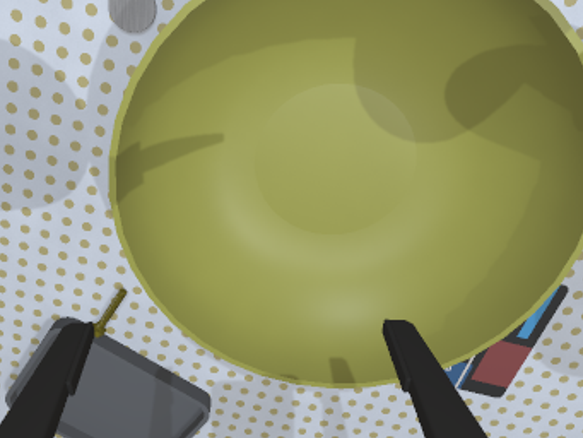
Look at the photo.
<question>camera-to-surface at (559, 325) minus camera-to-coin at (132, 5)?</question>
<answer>By about 9.0 centimetres.</answer>
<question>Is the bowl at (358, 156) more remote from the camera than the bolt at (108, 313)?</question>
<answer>no</answer>
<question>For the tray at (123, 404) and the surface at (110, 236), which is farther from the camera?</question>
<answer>Looks like the tray at (123, 404).</answer>
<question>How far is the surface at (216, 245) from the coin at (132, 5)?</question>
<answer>Approximately 12.2 centimetres.</answer>
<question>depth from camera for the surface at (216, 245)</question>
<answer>The camera is 24.9 centimetres from the surface at (216, 245).</answer>
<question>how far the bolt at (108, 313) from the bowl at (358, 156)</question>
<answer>Roughly 17.0 centimetres.</answer>
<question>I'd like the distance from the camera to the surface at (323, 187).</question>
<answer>Approximately 24.9 centimetres.</answer>
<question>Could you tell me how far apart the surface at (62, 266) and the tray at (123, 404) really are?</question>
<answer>Roughly 10.7 centimetres.</answer>
